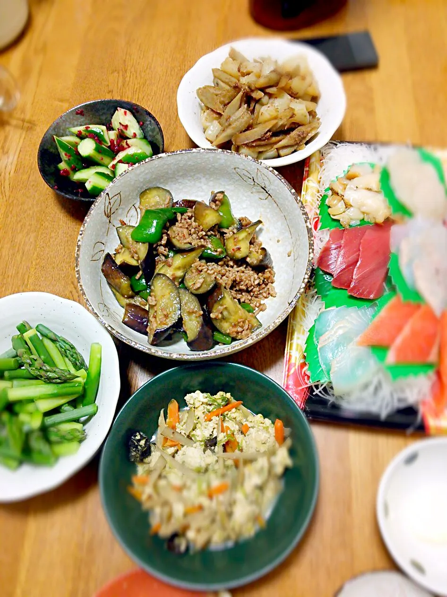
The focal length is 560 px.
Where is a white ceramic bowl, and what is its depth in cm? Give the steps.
Position in the image: (199, 185)
Endpoints: (76, 253), (306, 217)
Apparent span = √((306 − 76)² + (253 − 217)²) = 233 px
Actual span ≈ 23.8 cm
Depth = focal length × actual span ÷ apparent span = 560 × 23.8 ÷ 233 = 57.2 cm
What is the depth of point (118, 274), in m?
0.549
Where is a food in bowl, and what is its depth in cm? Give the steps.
Position in the image: (190, 270)
Endpoints: (119, 239), (265, 304)
Apparent span = √((265 − 119)² + (304 − 239)²) = 160 px
Actual span ≈ 15.6 cm
Depth = focal length × actual span ÷ apparent span = 560 × 15.6 ÷ 160 = 54.6 cm
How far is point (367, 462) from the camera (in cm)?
42.3
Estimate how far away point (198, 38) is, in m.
0.658
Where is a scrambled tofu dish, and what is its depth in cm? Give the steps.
Position in the image: (209, 471)
Endpoints: (150, 522), (279, 419)
Apparent span = √((279 − 150)² + (522 − 419)²) = 165 px
Actual span ≈ 12.5 cm
Depth = focal length × actual span ÷ apparent span = 560 × 12.5 ÷ 165 = 42.4 cm
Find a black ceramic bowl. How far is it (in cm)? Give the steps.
Position in the image: (90, 117)
Endpoints: (39, 169), (144, 108)
Apparent span = √((144 − 39)² + (169 − 108)²) = 121 px
Actual span ≈ 13.3 cm
Depth = focal length × actual span ÷ apparent span = 560 × 13.3 ÷ 121 = 61.6 cm
